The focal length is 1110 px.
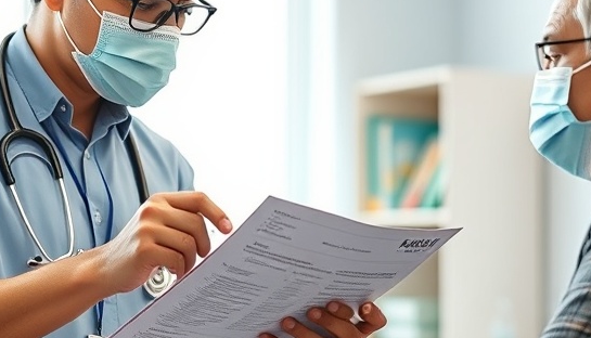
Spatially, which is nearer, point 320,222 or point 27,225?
point 320,222

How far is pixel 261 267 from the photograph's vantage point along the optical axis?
3.97 feet

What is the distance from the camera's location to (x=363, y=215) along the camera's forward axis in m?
3.47

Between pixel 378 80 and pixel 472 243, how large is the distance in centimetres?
59

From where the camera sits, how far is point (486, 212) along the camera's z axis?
3.31 meters

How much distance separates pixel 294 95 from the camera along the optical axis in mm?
3573

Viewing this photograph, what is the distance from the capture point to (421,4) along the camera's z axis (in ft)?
12.4

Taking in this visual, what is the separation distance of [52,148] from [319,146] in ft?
6.78

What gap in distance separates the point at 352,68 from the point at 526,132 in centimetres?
61

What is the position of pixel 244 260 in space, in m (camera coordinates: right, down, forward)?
(-0.05, 0.10, 1.18)

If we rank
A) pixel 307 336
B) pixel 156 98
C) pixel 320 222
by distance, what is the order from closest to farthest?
pixel 320 222
pixel 307 336
pixel 156 98

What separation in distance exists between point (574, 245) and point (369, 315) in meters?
1.99

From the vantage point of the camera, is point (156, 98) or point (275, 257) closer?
point (275, 257)

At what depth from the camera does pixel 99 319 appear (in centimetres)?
153

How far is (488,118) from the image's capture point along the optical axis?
331cm

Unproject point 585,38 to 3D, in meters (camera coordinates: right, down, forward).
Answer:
(0.40, -0.18, 1.51)

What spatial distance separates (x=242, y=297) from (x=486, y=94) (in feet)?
7.09

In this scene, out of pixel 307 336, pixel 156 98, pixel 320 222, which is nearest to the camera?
pixel 320 222

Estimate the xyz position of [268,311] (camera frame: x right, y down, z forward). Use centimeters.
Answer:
(-3, 17, 135)

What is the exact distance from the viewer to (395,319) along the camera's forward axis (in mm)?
3416

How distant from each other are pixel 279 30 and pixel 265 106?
25 centimetres

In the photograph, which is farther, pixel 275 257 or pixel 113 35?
pixel 113 35

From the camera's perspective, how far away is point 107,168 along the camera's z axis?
5.43ft
